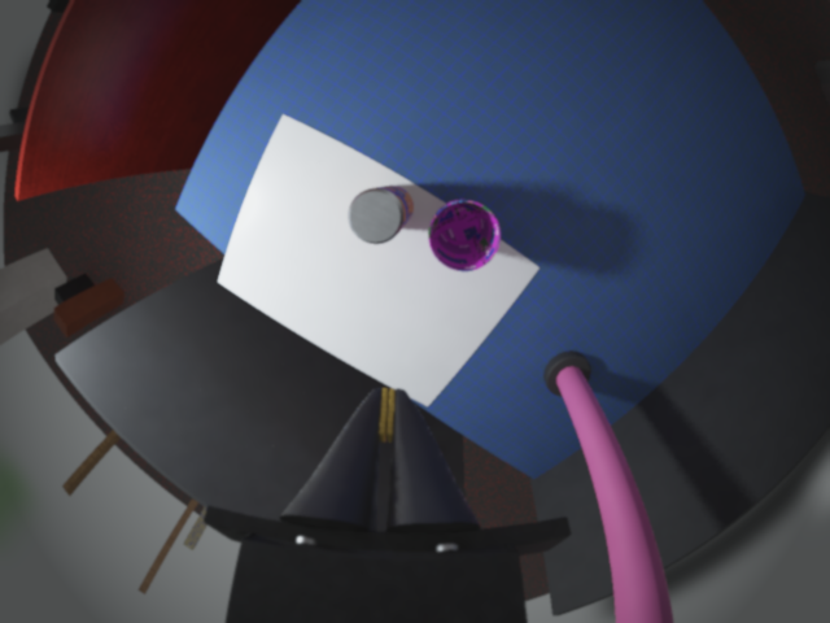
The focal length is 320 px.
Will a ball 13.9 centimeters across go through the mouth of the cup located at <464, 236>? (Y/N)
N
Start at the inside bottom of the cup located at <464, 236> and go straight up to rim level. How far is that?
roughly 10.0 centimeters
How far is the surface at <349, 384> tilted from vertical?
roughly 0 degrees
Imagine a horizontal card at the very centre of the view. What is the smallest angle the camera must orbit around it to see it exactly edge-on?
roughly 66 degrees
